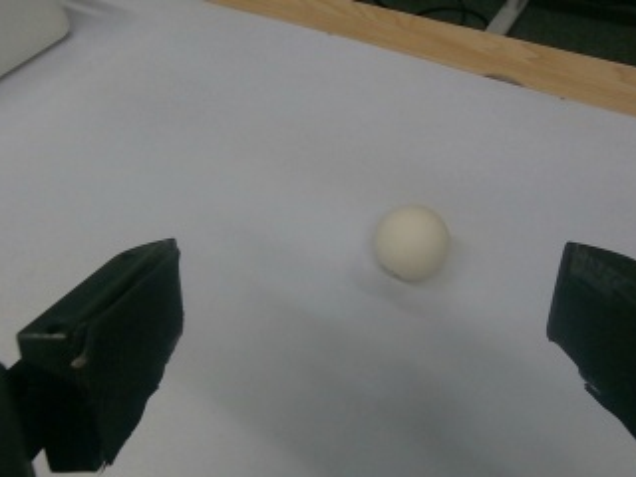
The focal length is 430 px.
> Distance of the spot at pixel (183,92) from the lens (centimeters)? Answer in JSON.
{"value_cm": 35.1}
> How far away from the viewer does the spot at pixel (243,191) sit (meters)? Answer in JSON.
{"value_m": 0.286}
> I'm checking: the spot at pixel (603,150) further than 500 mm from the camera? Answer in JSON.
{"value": false}
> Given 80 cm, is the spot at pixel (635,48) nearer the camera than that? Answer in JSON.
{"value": false}
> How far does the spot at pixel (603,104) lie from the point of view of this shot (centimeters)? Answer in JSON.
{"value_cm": 34.8}
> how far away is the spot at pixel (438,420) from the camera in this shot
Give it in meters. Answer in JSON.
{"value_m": 0.199}
